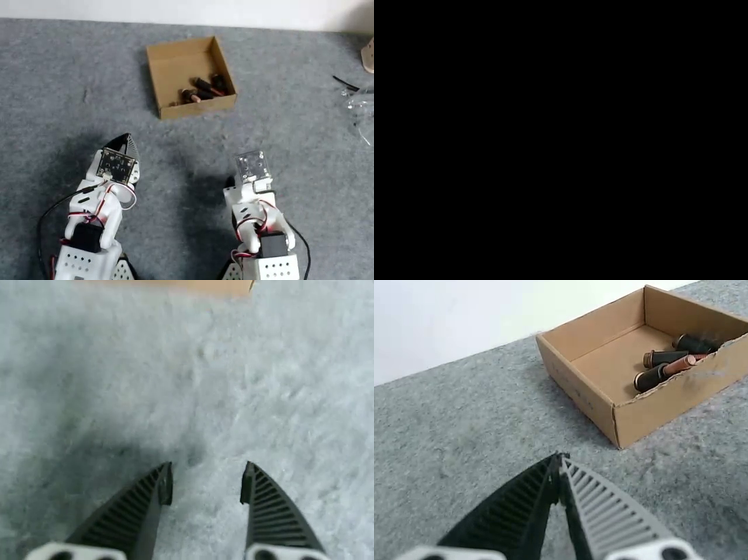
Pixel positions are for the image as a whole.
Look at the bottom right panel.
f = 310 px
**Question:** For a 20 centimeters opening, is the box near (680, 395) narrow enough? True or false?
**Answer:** True.

